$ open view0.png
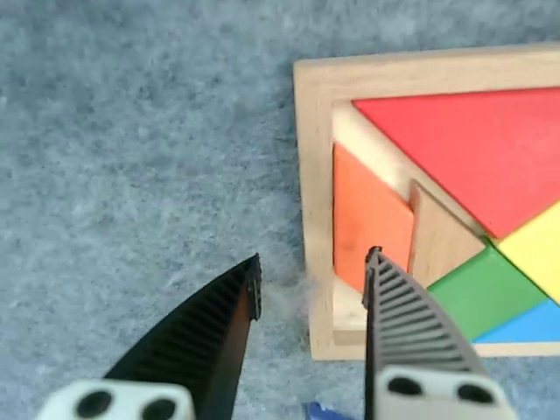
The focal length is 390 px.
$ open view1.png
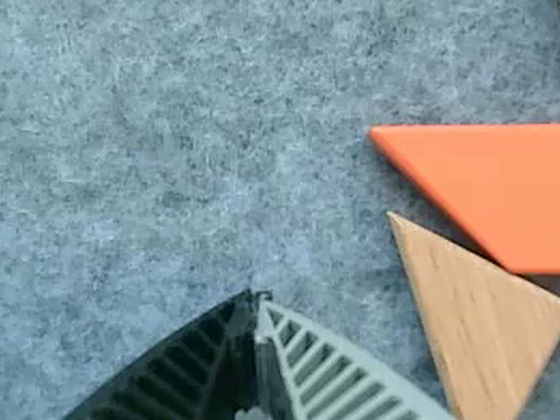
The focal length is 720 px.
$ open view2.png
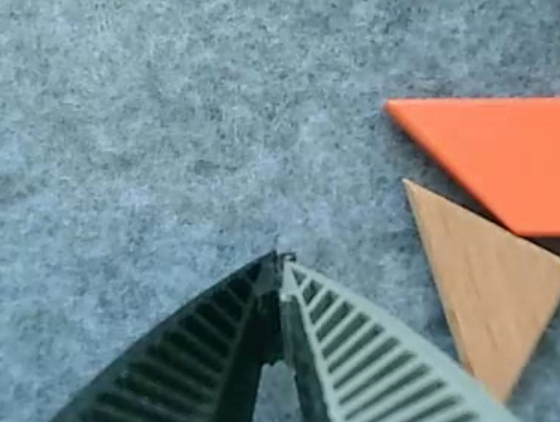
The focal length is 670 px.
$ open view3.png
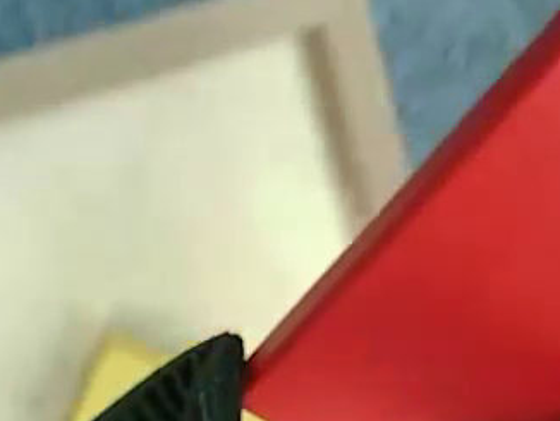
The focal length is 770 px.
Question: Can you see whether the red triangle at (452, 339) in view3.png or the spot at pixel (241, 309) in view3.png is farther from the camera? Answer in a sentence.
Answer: The spot at pixel (241, 309) in view3.png sits farther back.

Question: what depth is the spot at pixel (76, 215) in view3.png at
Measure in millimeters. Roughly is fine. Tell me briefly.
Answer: Roughly 152 millimeters from the viewpoint.

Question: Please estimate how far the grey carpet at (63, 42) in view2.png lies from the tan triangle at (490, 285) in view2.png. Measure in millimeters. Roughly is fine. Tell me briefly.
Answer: Roughly 99 millimeters in a straight line.

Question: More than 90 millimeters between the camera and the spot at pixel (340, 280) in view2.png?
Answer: yes

